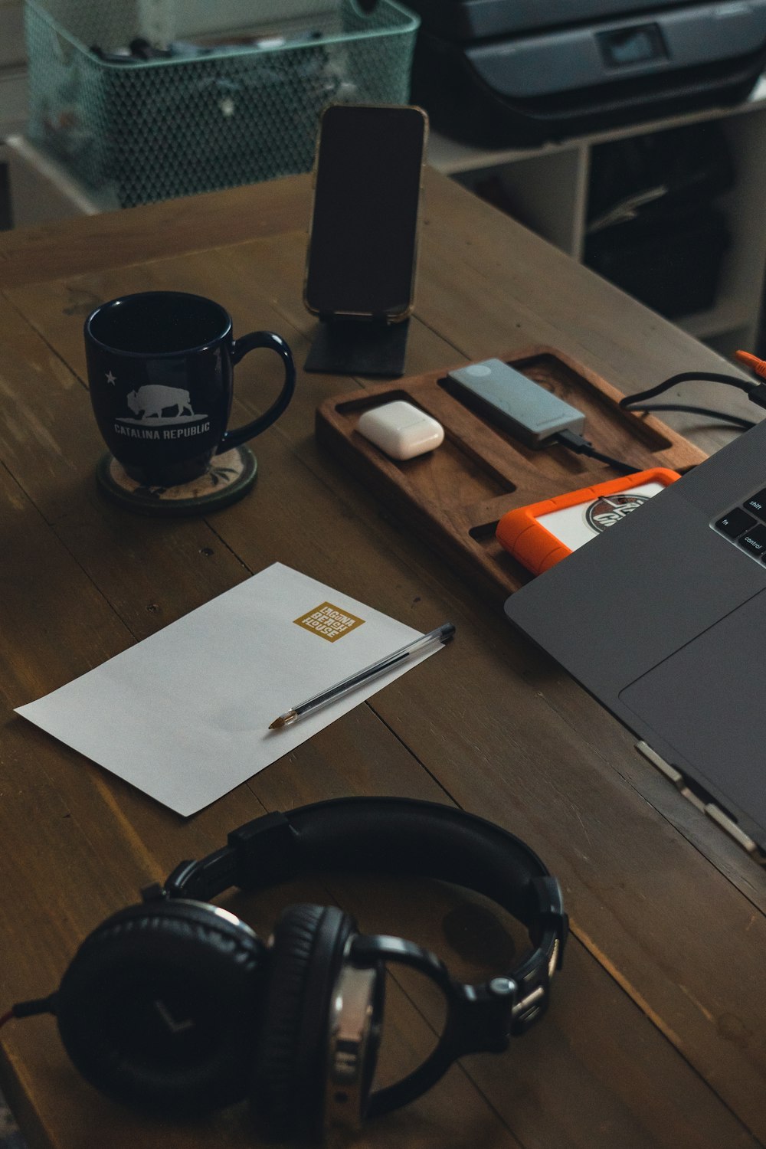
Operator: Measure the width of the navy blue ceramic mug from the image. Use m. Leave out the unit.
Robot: 0.101
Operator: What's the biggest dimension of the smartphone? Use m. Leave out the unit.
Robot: 0.133
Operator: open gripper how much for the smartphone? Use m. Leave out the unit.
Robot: 0.066
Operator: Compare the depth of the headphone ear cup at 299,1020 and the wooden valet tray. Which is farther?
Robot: wooden valet tray
